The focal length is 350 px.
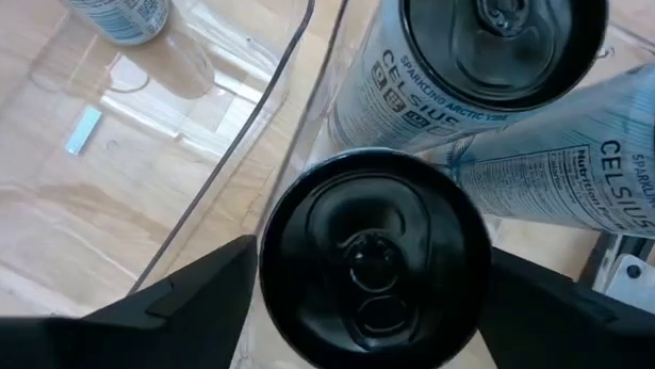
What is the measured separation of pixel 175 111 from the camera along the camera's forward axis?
0.776 ft

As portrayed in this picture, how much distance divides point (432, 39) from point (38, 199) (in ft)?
0.874

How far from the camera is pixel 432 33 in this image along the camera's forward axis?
8.5cm

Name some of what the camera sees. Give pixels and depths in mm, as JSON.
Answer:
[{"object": "black-topped soda can", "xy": [376, 258], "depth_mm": 88}]

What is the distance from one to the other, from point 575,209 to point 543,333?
0.074m

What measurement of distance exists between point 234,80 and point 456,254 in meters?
0.202

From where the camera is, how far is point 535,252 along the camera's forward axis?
25.7 cm

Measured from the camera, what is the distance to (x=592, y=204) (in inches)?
4.55

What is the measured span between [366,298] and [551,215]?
99mm

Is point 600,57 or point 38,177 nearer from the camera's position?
point 38,177

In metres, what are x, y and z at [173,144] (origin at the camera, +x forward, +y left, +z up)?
(0.236, 0.107, 0.027)

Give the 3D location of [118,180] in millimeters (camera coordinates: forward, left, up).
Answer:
(233, 143, 3)

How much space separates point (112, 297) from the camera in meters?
0.232

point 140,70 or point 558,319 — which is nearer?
point 558,319

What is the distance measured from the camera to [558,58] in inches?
3.43

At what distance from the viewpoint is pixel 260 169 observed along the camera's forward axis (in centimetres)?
24.1

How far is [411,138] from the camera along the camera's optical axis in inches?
4.91

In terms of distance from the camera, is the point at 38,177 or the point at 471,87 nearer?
the point at 471,87
